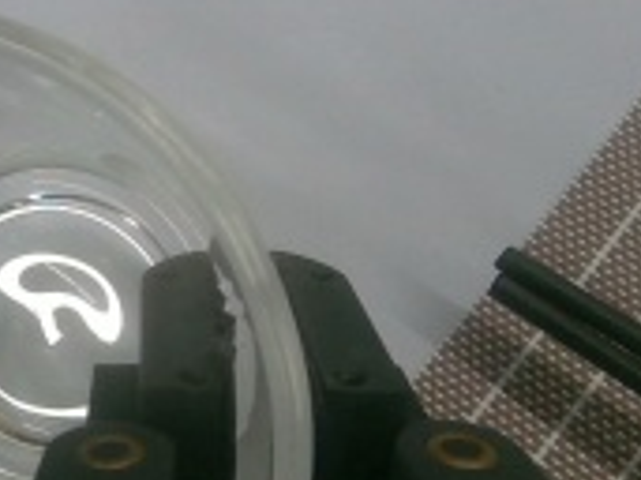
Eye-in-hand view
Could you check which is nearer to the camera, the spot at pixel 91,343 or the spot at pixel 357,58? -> The spot at pixel 91,343.
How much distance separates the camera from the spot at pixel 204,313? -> 92 mm.
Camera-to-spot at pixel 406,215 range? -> 170 mm.
